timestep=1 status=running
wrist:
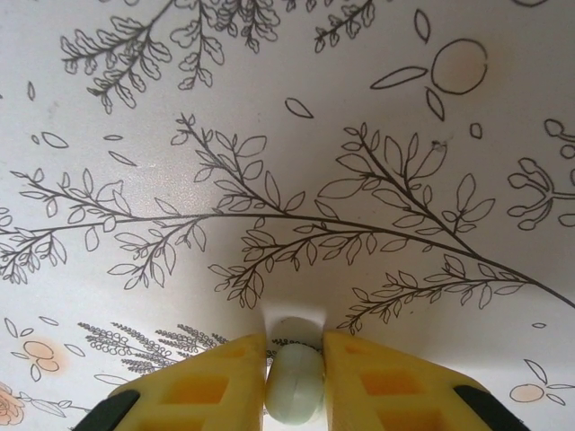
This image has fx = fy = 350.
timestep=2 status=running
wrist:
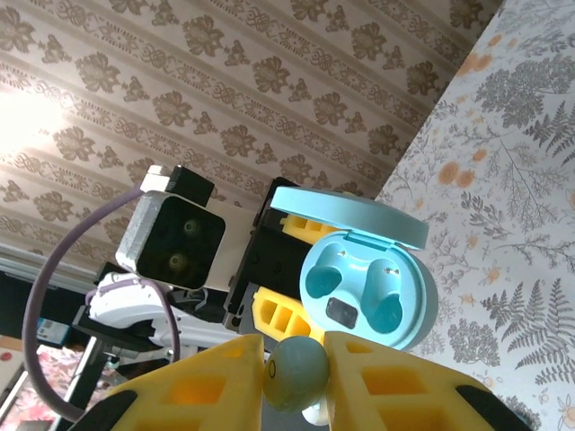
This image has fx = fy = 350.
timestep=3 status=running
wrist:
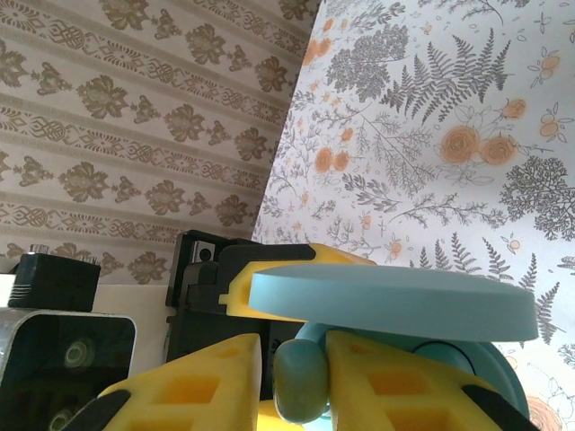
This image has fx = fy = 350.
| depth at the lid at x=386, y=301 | 5.9 cm |
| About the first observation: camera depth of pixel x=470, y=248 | 7.5 cm |
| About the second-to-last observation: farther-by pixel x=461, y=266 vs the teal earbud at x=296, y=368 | 38.7 cm |
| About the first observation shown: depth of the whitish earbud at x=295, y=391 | 8.4 cm |
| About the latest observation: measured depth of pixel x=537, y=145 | 30.2 cm |
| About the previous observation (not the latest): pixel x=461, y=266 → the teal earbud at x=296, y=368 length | 45.0 cm |
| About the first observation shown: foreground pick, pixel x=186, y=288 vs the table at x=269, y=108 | the table at x=269, y=108 |
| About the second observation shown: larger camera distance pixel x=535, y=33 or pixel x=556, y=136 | pixel x=535, y=33 |
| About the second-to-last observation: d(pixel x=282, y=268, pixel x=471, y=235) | 36.6 cm |
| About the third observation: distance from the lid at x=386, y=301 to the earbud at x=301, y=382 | 3.3 cm |
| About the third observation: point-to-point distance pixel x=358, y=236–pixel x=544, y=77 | 25.1 cm |
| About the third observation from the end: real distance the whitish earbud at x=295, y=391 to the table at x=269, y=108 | 6.5 cm |
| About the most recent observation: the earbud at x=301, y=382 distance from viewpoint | 7.9 cm |
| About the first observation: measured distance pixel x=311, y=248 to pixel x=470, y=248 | 3.4 cm |
